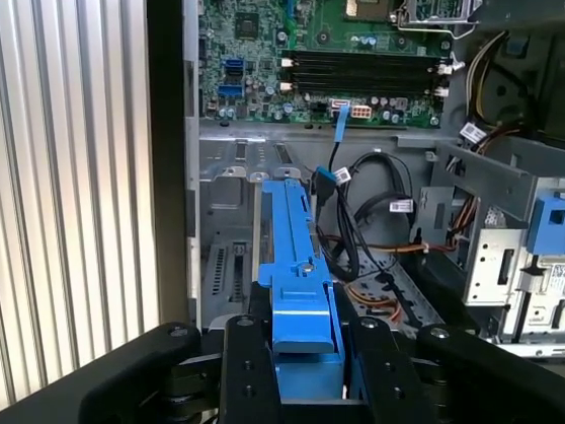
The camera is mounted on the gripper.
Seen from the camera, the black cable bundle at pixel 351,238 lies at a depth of 38.7 cm.
